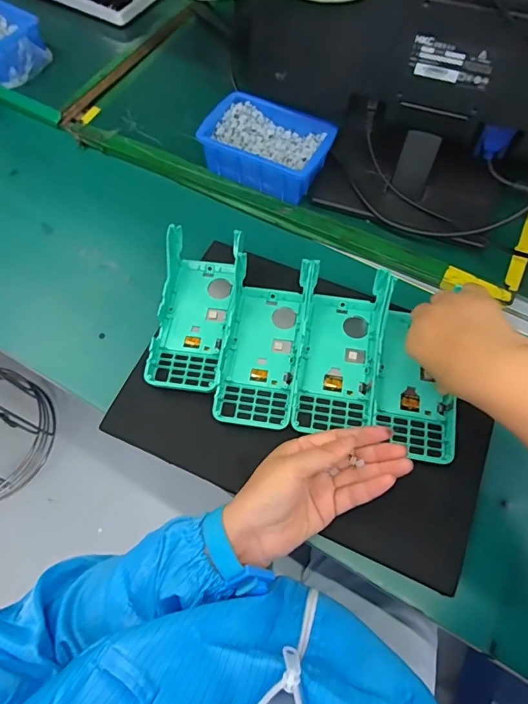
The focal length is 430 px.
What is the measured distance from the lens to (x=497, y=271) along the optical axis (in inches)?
18.86

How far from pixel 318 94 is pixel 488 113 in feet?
0.586

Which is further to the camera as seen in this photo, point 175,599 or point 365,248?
point 365,248

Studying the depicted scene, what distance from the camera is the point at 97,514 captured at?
114.4 cm

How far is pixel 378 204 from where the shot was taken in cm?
50.9

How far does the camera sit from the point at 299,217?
0.522 m

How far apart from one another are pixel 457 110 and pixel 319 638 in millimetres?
498

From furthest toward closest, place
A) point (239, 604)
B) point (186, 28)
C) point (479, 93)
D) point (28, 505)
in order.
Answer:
1. point (28, 505)
2. point (186, 28)
3. point (479, 93)
4. point (239, 604)

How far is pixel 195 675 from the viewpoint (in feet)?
0.877

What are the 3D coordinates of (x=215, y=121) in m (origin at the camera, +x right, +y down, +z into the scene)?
(-0.059, -0.280, 0.526)

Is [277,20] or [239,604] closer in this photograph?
[239,604]

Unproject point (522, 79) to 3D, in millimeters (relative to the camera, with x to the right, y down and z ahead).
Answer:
(236, -249, 395)

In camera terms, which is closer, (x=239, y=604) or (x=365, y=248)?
(x=239, y=604)

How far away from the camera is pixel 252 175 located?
51.8cm

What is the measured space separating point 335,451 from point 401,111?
0.366 m

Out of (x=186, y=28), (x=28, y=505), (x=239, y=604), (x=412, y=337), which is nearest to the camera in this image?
(x=239, y=604)

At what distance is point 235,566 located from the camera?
0.328 meters

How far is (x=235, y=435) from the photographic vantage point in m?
0.418

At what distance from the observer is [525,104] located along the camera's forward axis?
41.1 centimetres

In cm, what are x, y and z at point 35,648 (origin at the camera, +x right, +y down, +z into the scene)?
(-16.5, 21.4, 31.2)

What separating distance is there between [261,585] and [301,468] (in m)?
0.094

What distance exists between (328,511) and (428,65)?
426mm

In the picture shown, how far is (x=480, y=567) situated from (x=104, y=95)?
744 mm
